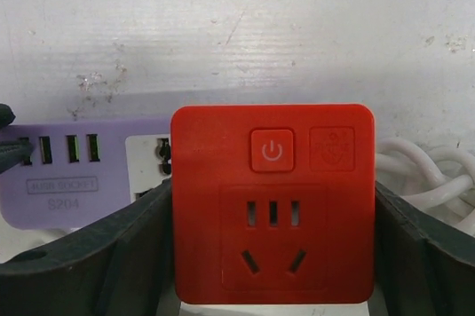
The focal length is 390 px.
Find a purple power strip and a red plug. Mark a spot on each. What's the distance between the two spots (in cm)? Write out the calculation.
Purple power strip: pixel (69, 185), depth ≈ 17.4 cm
Red plug: pixel (273, 161), depth ≈ 10.5 cm
Difference across the image ≈ 9.5 cm
Depth difference = 17.4 − 10.5 = 6.9 cm
Total distance = √(difference across the image² + depth difference²) = √(9.5² + 6.9²) = 11.7 cm
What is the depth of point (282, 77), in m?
0.197
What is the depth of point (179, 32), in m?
0.194
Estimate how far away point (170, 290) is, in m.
0.114
